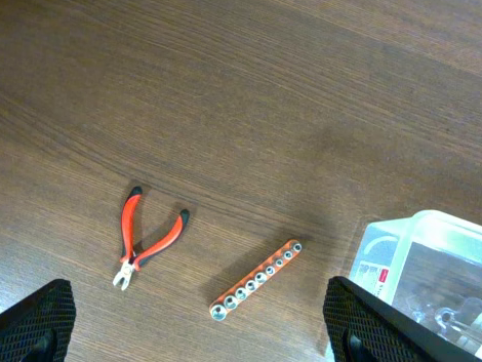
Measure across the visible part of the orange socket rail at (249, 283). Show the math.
True size ~ 12.3 cm
Opposite edges: (211, 316), (298, 242)
Size in the image = sqrt((298 - 211)**2 + (316 - 242)**2) = 114 px
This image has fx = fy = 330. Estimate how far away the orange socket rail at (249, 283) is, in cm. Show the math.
Distance = focal length * true size / size in the image = 330 * 12.3 / 114 = 35.6 cm
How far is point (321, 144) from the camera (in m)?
0.388
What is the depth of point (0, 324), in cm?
6.6
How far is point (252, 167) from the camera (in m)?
0.383
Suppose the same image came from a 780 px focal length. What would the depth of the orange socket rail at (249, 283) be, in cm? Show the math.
Distance = focal length * true size / size in the image = 780 * 12.3 / 114 = 84.2 cm
